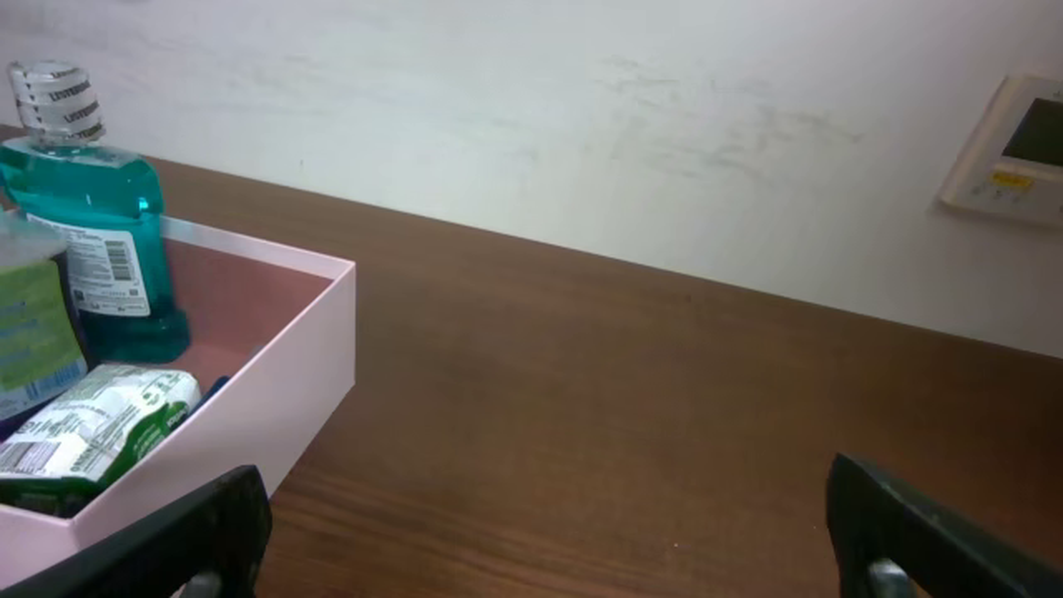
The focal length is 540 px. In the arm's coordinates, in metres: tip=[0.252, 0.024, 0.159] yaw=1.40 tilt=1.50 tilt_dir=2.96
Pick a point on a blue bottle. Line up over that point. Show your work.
Blue bottle: pixel (78, 183)
Spot straight below the gripper: below the image
Error right in the image ≈ -0.232 m
Error up in the image ≈ 0.205 m
Image right, in the arm's axes = (cos(yaw), sin(yaw)) = (cos(1.40), sin(1.40)) = (0.170, 0.985)
Image up, in the arm's axes = (-sin(yaw), cos(yaw)) = (-0.985, 0.170)
Move = error right * image right + error up * image up = -0.232 * (0.170, 0.985) + 0.205 * (-0.985, 0.170) = (-0.241, -0.194) m
New position = tip + move = (0.252, 0.024) + (-0.241, -0.194) = (0.011, -0.170) m
Length of the move = sqrt((-0.241)^2 + (-0.194)^2) = 0.309 m
Lined up before the move (within 0.02 m)? 0.309 >= 0.02, so no
